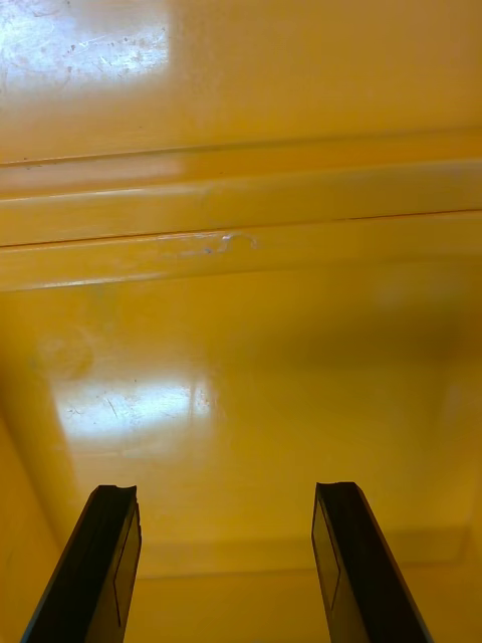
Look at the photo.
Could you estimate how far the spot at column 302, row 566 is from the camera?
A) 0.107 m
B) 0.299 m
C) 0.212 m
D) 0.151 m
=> B
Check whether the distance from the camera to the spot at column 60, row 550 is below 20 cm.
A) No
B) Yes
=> A
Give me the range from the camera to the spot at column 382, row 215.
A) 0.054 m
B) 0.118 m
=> B
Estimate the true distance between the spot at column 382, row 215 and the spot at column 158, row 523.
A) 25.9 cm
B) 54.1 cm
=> A
